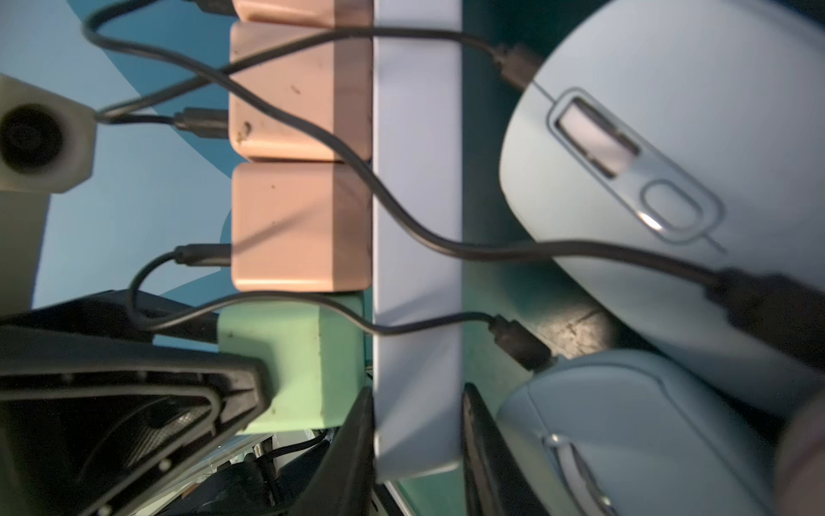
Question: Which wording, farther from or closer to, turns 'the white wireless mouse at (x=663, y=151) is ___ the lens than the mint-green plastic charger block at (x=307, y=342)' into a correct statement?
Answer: Closer to.

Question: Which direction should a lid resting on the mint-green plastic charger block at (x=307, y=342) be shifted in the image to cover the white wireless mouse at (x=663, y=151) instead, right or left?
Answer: Right.

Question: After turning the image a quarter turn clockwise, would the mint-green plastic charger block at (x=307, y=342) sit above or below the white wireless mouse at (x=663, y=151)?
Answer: Above.

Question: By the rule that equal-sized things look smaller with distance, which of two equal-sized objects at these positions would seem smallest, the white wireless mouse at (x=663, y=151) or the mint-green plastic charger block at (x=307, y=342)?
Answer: The mint-green plastic charger block.

